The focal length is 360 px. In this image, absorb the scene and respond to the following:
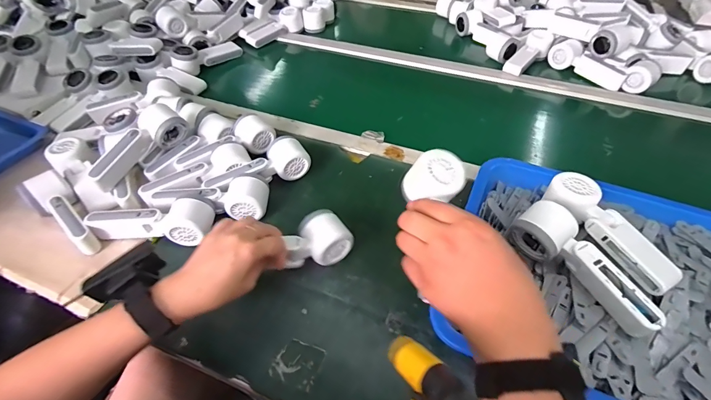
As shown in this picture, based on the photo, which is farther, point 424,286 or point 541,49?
point 541,49

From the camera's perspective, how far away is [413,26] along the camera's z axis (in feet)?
5.199

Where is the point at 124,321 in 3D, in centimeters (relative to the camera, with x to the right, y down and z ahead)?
(-21.7, 11.4, 33.7)

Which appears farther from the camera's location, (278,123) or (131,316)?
(278,123)

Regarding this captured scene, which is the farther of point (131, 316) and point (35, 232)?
point (35, 232)

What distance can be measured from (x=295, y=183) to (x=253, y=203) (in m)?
0.102

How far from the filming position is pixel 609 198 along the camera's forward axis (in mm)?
529

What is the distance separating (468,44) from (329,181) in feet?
2.069

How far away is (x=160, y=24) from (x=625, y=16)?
109.8 centimetres

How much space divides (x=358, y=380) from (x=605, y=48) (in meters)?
0.860

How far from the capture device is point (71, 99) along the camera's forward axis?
710 millimetres

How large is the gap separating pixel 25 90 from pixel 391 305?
2.768 ft

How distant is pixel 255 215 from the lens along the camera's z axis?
530mm

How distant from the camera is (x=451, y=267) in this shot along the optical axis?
1.030 feet

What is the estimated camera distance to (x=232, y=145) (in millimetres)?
576

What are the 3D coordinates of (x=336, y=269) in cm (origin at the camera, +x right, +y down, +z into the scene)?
(-2.5, 9.4, 48.5)

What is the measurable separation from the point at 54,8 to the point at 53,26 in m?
0.068

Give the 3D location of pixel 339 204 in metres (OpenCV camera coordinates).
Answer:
(-0.025, 0.007, 0.571)

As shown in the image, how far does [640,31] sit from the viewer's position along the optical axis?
0.860m

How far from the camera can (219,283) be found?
0.359 m

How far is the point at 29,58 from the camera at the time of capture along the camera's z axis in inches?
29.62

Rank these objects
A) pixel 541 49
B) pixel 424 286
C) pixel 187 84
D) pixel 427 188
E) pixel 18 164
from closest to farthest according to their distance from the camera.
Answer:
pixel 424 286 < pixel 427 188 < pixel 18 164 < pixel 187 84 < pixel 541 49

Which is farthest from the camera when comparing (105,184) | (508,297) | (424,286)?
(105,184)
